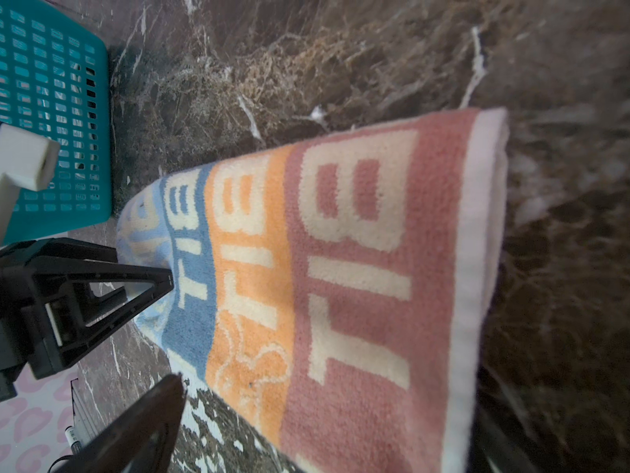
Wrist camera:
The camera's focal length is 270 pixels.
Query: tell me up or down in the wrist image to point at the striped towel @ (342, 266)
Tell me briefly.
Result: In the picture, up.
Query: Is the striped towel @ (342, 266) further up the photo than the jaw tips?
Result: Yes.
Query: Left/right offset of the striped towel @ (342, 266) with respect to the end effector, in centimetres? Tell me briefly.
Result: Best guess: 1.3 centimetres right.
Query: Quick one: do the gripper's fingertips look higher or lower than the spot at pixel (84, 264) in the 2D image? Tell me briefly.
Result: In the 2D image, the gripper's fingertips appear lower than the spot at pixel (84, 264).
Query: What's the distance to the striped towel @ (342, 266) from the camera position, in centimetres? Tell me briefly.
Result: Roughly 9.8 centimetres from the viewpoint.
